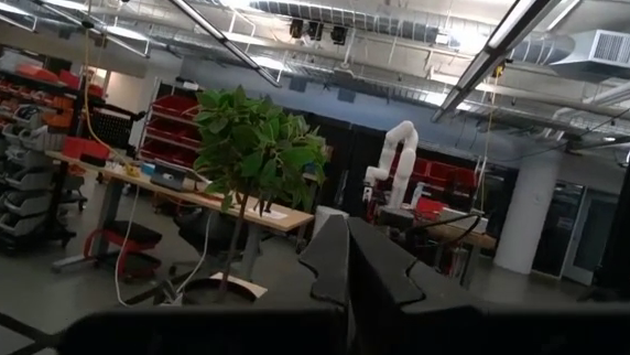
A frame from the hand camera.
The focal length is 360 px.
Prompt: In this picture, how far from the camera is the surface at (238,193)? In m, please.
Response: 0.59

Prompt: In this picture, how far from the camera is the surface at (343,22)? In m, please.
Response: 4.23

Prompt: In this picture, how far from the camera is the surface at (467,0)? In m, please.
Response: 3.55

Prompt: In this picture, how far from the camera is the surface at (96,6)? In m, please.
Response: 5.08

